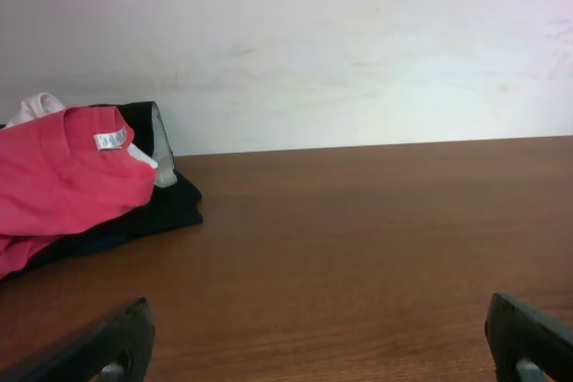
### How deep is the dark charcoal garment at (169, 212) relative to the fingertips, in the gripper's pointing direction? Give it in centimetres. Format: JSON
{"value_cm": 29.7}

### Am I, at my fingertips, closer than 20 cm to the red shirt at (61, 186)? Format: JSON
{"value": false}

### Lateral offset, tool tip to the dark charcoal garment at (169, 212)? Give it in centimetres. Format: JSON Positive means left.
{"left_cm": 18.9}

